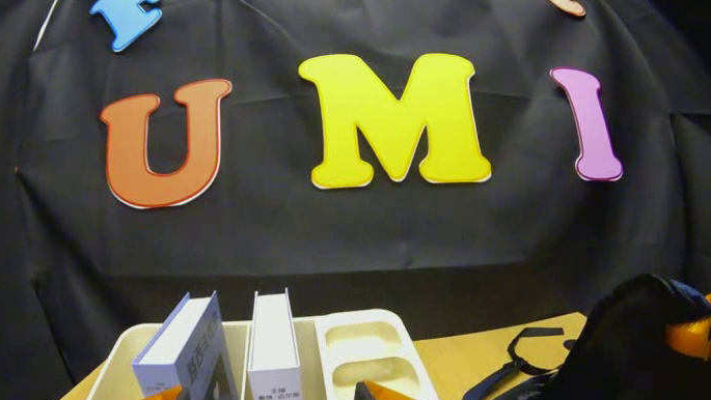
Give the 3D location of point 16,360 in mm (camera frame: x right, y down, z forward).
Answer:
(-751, 385, 359)

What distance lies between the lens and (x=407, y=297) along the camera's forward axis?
588 mm

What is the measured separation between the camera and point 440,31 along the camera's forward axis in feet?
1.990

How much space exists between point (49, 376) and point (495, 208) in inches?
43.46

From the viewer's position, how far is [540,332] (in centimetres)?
57.8

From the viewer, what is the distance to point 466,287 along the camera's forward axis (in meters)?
0.603

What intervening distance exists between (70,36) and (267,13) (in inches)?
21.60

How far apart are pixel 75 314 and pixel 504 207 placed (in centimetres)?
97.0

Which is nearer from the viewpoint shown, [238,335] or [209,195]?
[238,335]

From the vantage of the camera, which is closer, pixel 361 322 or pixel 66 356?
pixel 361 322

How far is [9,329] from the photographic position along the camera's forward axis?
0.376m

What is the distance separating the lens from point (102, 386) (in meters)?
0.202

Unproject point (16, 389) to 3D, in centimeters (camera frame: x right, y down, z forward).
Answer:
(-75.1, 46.6, 32.2)

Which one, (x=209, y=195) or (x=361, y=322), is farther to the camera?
(x=209, y=195)

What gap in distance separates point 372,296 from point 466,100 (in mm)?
461

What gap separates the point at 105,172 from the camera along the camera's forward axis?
0.535 meters

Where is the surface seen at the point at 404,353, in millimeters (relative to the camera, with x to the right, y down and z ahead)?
(57, 170, 299)

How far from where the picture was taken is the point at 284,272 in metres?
0.560

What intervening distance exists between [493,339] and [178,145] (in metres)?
0.763

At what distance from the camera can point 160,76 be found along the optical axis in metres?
0.570

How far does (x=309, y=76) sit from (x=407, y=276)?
0.451m
